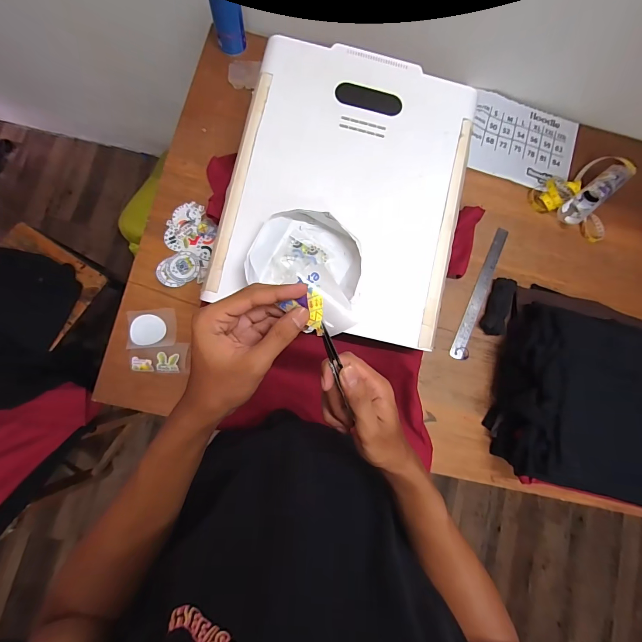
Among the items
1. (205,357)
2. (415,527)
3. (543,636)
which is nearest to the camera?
(205,357)

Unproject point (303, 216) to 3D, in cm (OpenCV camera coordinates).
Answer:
(-2.9, -17.8, 57.0)

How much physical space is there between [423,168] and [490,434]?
562 mm

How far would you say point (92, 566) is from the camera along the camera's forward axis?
0.951 ft

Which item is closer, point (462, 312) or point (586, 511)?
point (462, 312)

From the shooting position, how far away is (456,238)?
2.479ft

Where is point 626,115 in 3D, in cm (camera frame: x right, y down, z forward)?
(73.7, -49.4, 80.8)

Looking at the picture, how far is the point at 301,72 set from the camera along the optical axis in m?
0.60

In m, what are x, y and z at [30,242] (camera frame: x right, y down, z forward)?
(-0.833, -0.226, 0.962)

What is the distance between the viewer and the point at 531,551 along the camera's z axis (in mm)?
1503

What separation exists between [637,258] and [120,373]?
1210 millimetres

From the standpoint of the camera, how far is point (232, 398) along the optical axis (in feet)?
0.93

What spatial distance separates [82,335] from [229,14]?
3.067ft

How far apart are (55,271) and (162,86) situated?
1170 mm

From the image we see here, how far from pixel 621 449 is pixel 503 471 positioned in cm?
34.6

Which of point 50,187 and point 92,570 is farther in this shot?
point 50,187

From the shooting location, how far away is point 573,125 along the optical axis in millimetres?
830

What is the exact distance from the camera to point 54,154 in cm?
158.8

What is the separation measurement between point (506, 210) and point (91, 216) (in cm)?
171.7

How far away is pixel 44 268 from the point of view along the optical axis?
3.077 ft

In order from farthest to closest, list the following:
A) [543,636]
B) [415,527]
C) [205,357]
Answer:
[543,636] > [415,527] > [205,357]

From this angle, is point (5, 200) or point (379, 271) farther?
point (5, 200)

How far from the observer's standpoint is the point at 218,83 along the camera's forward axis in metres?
0.78
